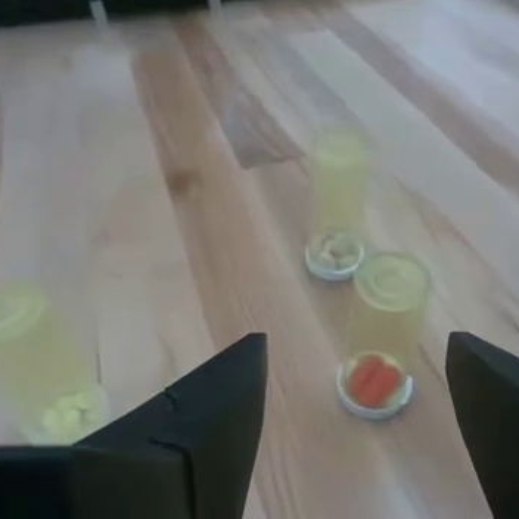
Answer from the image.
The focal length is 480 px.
Query: Side offset from my fingertips to the pale yellow-green pill bottle near (x=338, y=155)?
Result: 0.1 cm to the left
Query: What is the depth gap between the gripper fingertips and the pale yellow-green pill bottle near (x=338, y=155), along the approach direction only?
Result: approximately 8.9 cm
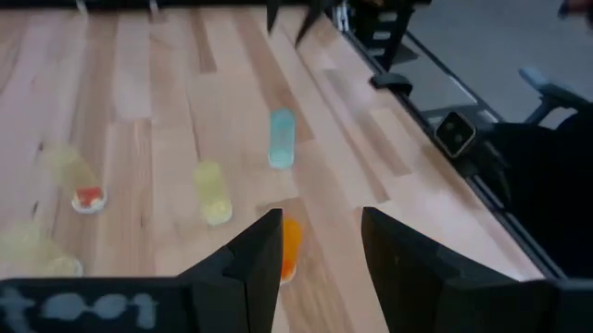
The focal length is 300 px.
Query: Side offset from my fingertips to the small orange translucent pill bottle near (x=75, y=177)?
Result: 18.4 cm to the left
Query: What is the depth gap between the gripper fingertips and the small orange translucent pill bottle near (x=75, y=177), along the approach direction only?
Result: approximately 11.8 cm
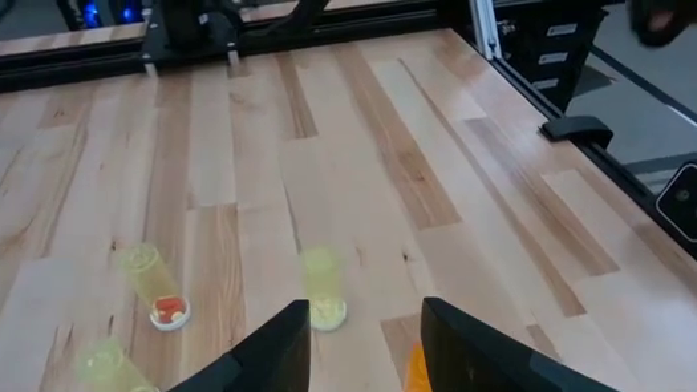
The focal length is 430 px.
Query: Side offset from my fingertips to the small orange translucent pill bottle near (x=158, y=291)?
Result: 12.0 cm to the left
Query: What is the depth gap between the gripper fingertips and the small orange translucent pill bottle near (x=158, y=291), along the approach direction only?
Result: approximately 15.0 cm
